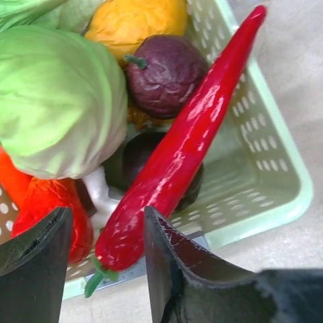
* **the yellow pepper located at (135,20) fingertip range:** 0.139 m
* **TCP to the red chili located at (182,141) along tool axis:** 0.035 m
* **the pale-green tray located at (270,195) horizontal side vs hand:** right
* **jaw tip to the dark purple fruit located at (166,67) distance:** 0.093 m
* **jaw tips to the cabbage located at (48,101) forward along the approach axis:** 0.039 m
